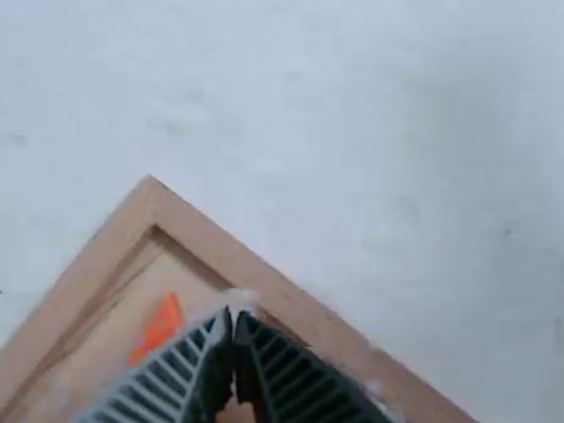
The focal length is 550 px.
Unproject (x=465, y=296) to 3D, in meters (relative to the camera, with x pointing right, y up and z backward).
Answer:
(0.047, -0.022, -0.143)

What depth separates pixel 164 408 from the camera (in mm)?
92

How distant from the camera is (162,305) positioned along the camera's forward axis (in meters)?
0.136

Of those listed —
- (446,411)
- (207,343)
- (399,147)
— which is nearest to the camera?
(207,343)

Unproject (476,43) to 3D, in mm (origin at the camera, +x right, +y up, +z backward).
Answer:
(54, 46, -157)

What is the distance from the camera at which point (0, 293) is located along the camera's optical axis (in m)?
0.139

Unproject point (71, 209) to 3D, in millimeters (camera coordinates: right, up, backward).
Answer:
(-55, 1, -144)

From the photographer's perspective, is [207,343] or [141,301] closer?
[207,343]

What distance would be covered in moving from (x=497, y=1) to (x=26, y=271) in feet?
0.483

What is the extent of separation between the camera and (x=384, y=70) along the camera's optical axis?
0.507ft

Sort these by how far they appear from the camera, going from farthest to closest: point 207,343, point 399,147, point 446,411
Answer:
point 399,147 → point 446,411 → point 207,343

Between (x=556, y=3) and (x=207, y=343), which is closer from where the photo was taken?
(x=207, y=343)

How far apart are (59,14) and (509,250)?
0.451 feet

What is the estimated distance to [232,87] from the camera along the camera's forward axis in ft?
0.499

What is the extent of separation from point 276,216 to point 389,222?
30mm

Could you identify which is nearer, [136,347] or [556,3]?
[136,347]

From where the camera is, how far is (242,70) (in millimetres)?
153

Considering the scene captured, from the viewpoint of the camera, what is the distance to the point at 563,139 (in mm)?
152

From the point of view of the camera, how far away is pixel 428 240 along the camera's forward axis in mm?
145

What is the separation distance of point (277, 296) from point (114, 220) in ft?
0.146

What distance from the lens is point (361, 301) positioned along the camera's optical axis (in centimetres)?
14.2

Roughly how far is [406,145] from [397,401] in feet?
0.216

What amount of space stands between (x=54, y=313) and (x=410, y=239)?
0.298 ft
